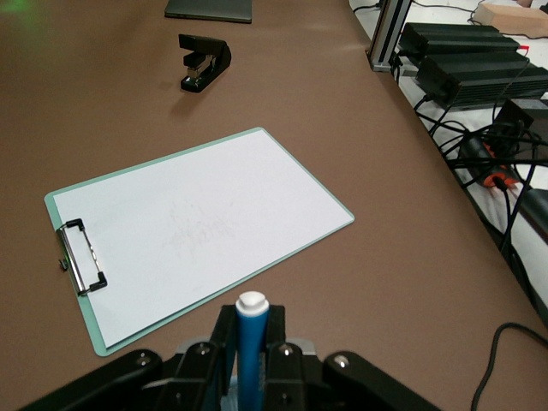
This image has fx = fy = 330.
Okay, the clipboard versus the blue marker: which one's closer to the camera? The blue marker
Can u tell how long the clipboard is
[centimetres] 30.9 centimetres
